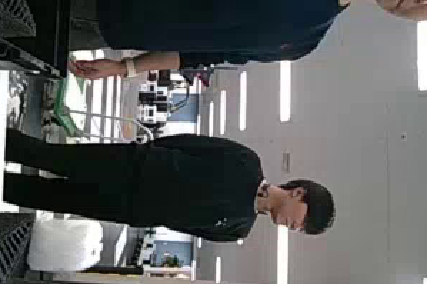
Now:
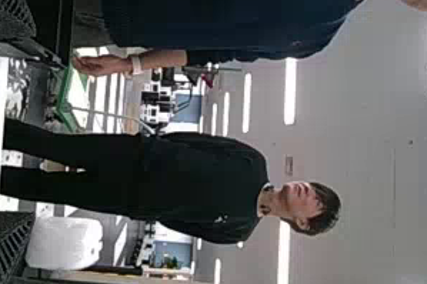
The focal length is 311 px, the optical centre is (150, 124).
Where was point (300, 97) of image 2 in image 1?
[295, 95]
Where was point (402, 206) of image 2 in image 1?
[396, 200]
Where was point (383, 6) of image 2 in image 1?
[374, 4]
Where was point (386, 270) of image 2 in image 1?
[382, 263]
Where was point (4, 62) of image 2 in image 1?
[5, 74]
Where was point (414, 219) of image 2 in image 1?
[408, 212]
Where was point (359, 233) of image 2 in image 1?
[355, 228]
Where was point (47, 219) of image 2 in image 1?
[47, 221]
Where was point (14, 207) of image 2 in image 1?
[14, 209]
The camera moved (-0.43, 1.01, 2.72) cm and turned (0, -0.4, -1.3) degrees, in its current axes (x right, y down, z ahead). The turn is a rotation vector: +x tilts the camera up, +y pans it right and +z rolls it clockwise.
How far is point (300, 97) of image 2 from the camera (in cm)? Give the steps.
Match in image 1: (295, 95)
Lens distortion: small
With the camera's turn undone = (295, 95) rotated by (0, 0.4, 1.3) degrees = (298, 98)
Disparity in x = 298 − 300 = -2 px, too small to triangulate
Estimated depth ≈ 403.3 cm
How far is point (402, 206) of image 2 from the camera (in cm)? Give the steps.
Match in image 1: (396, 200)
Lens distortion: small
With the camera's turn undone = (396, 200) rotated by (0, 0.4, 1.3) degrees = (398, 206)
Disparity in x = 398 − 402 = -4 px, too small to triangulate
Estimated depth ≈ 215.9 cm
